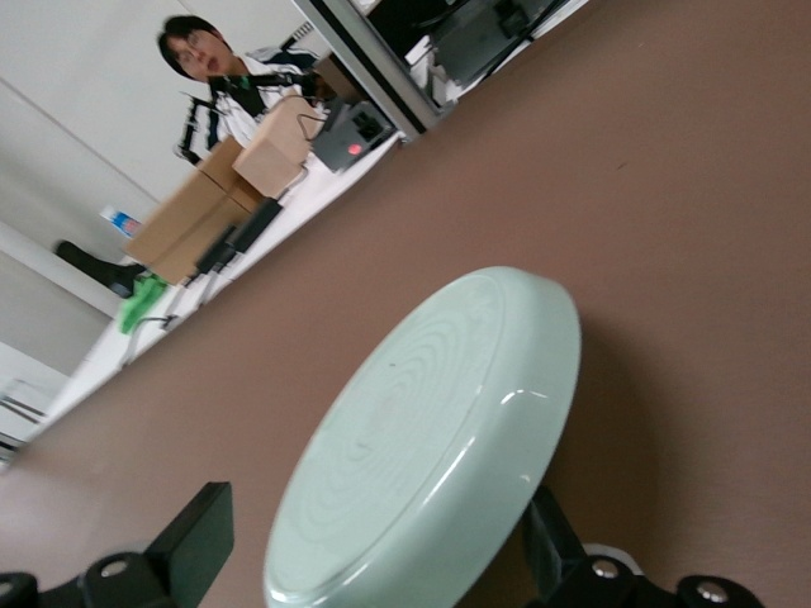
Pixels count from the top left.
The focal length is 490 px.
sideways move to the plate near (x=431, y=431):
18 mm to the right.
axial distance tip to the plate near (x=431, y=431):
7 mm.
